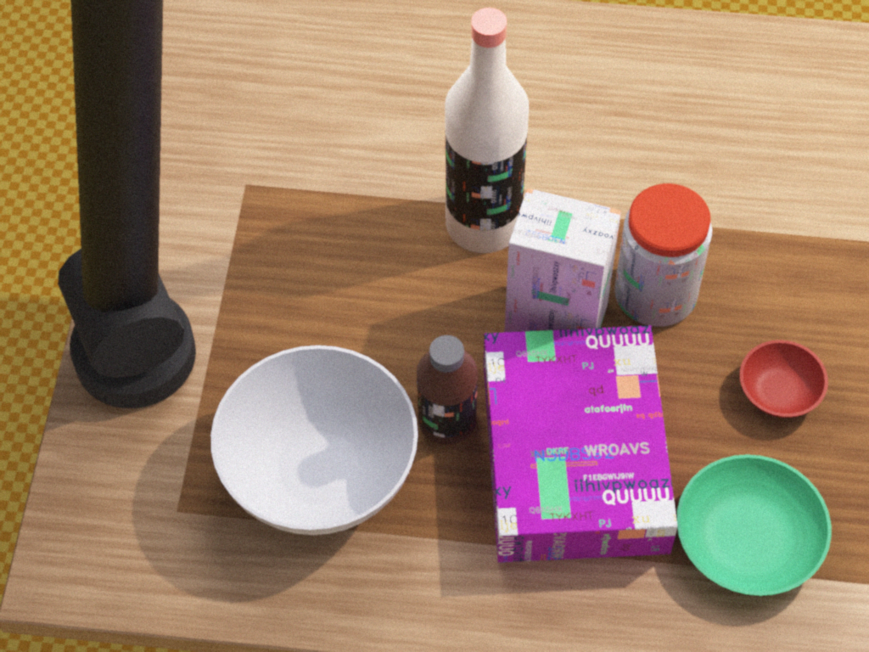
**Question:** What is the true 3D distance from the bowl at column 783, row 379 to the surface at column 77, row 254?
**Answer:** 66 centimeters

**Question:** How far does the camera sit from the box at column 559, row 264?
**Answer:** 157 centimeters

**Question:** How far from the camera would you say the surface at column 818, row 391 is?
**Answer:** 164 centimeters

